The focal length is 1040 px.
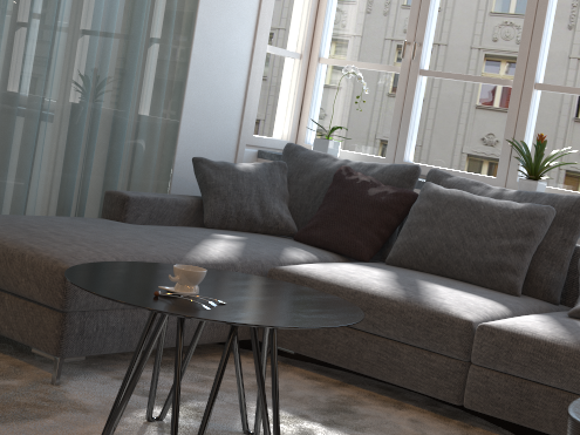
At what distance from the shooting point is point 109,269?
307 centimetres

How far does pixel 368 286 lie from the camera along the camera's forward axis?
3933 millimetres

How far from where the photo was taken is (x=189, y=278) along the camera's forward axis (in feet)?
9.29

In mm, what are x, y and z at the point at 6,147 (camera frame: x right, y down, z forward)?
(-1203, -300, 4532)

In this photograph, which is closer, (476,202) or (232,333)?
(232,333)

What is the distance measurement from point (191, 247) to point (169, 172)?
129 cm

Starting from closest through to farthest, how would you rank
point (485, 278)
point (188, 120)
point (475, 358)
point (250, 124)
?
1. point (475, 358)
2. point (485, 278)
3. point (188, 120)
4. point (250, 124)

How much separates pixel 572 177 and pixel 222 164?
193 ft

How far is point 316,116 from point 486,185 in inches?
1529

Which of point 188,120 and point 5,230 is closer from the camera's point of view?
point 5,230

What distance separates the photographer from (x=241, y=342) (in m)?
4.57

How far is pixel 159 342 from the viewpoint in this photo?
311 cm

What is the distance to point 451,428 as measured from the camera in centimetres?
363

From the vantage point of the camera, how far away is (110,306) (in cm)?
358

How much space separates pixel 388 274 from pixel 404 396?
1.64 ft

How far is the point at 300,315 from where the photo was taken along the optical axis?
9.14 ft

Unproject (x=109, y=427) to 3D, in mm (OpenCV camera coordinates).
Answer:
(-495, 579, 2912)

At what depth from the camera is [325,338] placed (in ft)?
13.0

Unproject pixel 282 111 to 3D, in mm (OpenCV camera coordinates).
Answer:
(-264, -4312, 42531)

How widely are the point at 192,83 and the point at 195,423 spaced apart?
8.06ft

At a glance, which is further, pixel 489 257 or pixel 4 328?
pixel 489 257

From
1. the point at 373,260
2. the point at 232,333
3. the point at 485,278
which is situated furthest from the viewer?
the point at 373,260

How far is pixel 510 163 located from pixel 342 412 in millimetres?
2039
